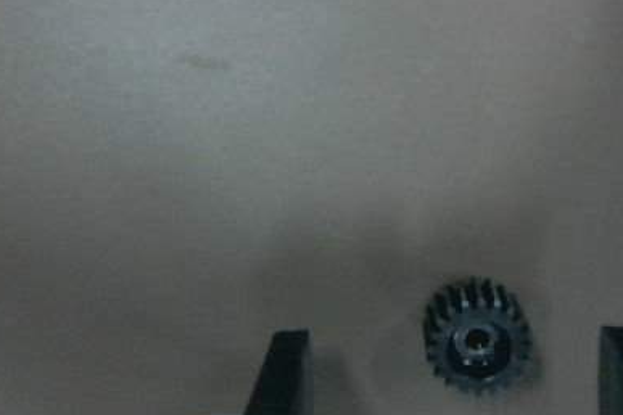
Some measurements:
Question: How wide must the gripper open to fit around the gear? Roughly is fine. Write numbers in words.
Answer: two centimetres

